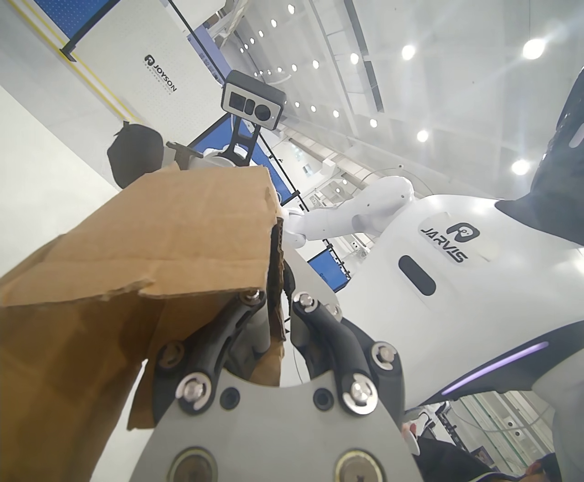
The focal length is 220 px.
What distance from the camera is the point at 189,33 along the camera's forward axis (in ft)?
6.884

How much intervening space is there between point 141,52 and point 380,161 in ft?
18.470

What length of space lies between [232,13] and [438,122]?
17.833 feet

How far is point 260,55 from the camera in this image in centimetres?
641.1

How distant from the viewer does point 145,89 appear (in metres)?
2.206

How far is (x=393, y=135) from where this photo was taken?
16.549 ft

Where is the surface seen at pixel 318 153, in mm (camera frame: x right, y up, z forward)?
(1224, 2865, 6811)

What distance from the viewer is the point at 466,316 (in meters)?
0.240

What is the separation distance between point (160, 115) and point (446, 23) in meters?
4.149

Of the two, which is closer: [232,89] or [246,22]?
[232,89]

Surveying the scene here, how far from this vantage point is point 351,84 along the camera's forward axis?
4.987m

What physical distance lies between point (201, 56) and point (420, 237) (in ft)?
10.175

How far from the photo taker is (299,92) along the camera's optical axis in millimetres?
6517

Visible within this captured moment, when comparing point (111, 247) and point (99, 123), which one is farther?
point (99, 123)

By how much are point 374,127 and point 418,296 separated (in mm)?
6262

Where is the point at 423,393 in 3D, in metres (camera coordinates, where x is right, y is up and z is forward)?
(0.200, -0.206, 0.287)

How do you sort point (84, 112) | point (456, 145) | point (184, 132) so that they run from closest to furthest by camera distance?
point (84, 112), point (184, 132), point (456, 145)

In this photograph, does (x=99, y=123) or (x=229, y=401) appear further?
(x=99, y=123)

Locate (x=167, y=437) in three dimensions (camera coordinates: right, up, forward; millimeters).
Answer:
(-27, -46, 49)

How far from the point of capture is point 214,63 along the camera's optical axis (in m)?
2.251

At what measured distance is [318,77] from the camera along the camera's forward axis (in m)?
5.598

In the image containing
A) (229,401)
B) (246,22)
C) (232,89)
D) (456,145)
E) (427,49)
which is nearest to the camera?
(229,401)

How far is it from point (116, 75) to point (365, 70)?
4650 mm
